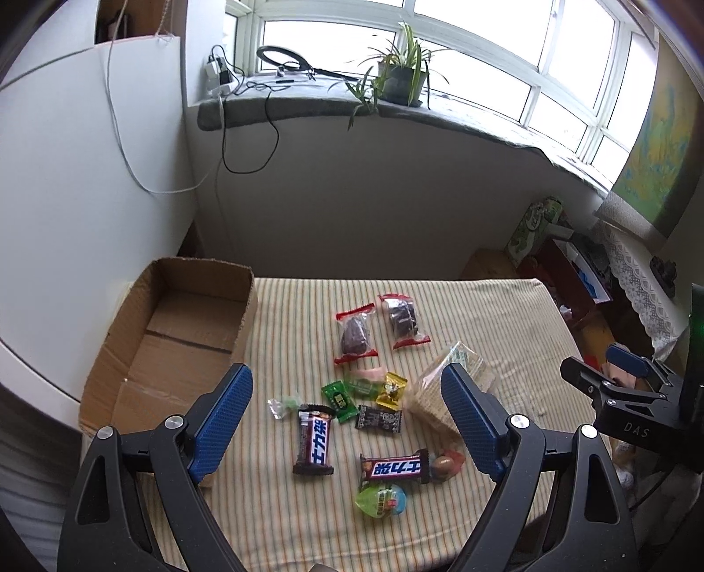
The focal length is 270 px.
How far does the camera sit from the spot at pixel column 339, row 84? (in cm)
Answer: 72.1 centimetres
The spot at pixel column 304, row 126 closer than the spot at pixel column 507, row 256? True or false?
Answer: true
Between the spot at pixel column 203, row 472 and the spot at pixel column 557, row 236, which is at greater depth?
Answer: the spot at pixel column 557, row 236
